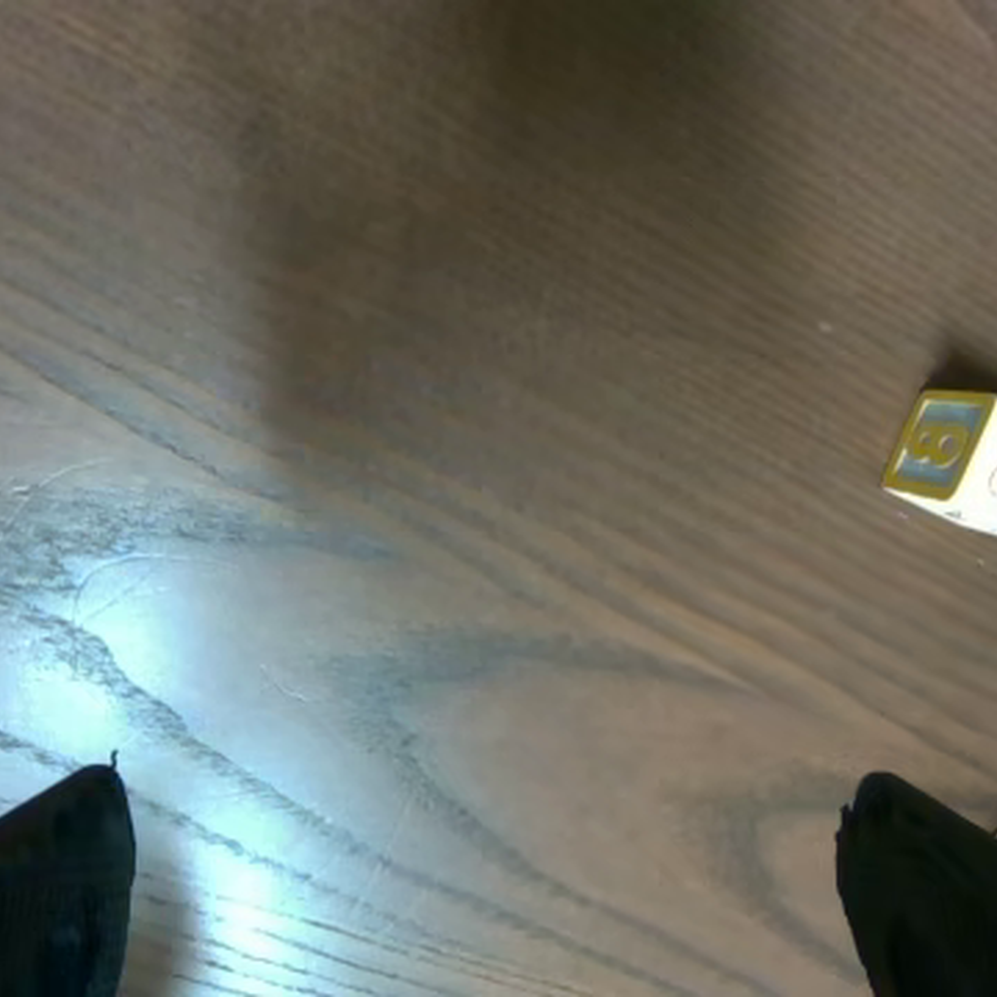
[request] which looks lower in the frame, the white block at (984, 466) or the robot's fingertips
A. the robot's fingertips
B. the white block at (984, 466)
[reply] A
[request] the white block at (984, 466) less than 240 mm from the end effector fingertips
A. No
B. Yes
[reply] B
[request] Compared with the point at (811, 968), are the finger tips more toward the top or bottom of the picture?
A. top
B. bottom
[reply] A
